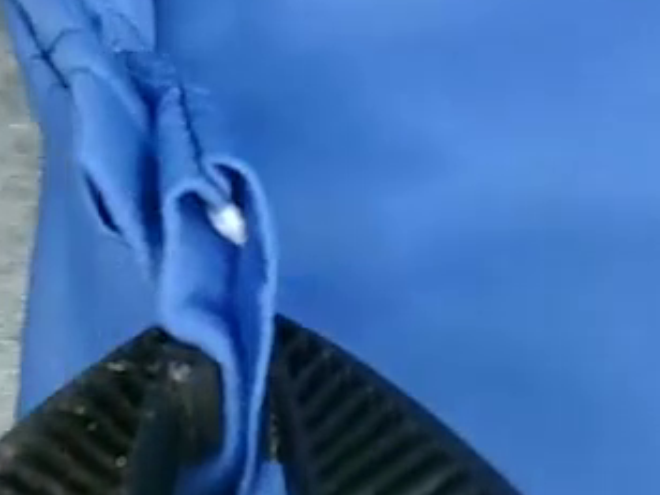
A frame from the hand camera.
Pixel column 453, row 397 and the blue shirt @ column 583, row 33: which one is nearer to the camera?
=> the blue shirt @ column 583, row 33
Pixel column 403, row 35 and pixel column 583, row 324: which one is nearer to the camera?
=> pixel column 403, row 35
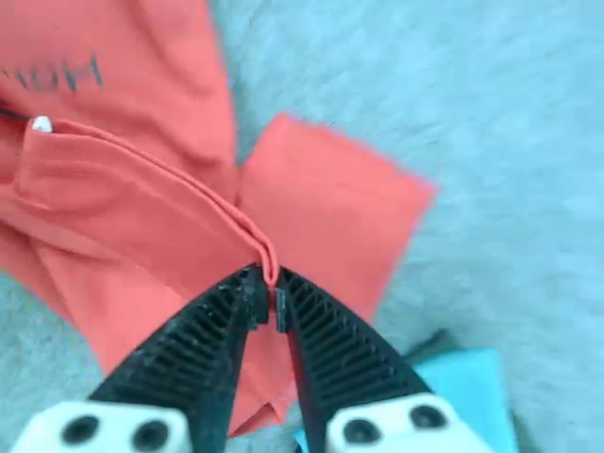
Pixel column 174, row 373 and pixel column 415, row 340: which one is nearer to the camera?
=> pixel column 174, row 373
Pixel column 386, row 291 and pixel column 133, row 133: which one is nearer to the camera?
=> pixel column 133, row 133
